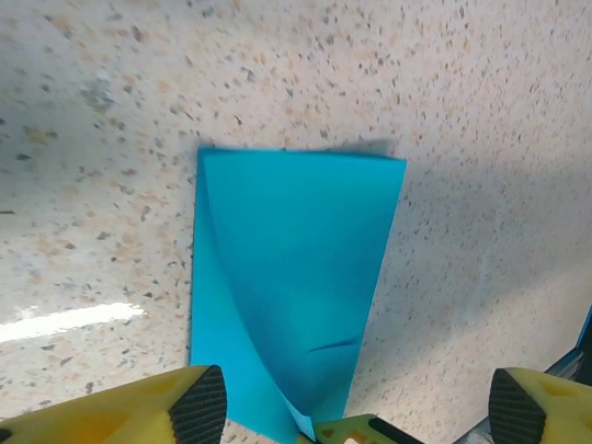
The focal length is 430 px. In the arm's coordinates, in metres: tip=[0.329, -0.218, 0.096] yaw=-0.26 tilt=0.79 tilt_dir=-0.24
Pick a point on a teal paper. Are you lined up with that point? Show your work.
Teal paper: at (293, 225)
Where the gripper would land if lowered vertically: (184, 253)
Gap right in the image ≈ 0.044 m
Gap up in the image ≈ -0.003 m
Image right, in the arm's axes = (cos(yaw), sin(yaw)) = (cos(-0.26), sin(-0.26)) = (0.966, -0.257)
Image up, in the arm's axes = (-sin(yaw), cos(yaw)) = (0.257, 0.966)
Move = gap right × image right + gap up × image up = 0.044 × (0.966, -0.257) + (-0.003) × (0.257, 0.966) = (0.042, -0.014) m
Goal = tip + move = (0.329, -0.218) + (0.042, -0.014) = (0.371, -0.232) m
Length of the move = √(0.042² + (-0.014)²) = 0.044 m
Lined up (within 0.02 m)? 0.044 ≥ 0.02, so no
